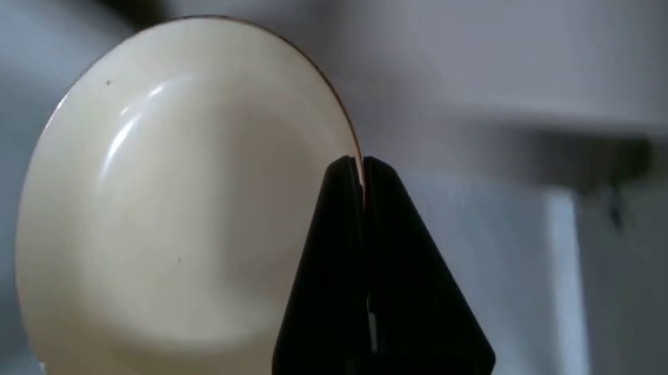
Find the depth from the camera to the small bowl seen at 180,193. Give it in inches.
7 in
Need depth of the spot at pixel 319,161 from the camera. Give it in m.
0.15 m
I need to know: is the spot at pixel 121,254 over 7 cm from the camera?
yes
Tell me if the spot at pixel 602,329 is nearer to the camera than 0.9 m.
yes
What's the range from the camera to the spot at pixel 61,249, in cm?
16 cm
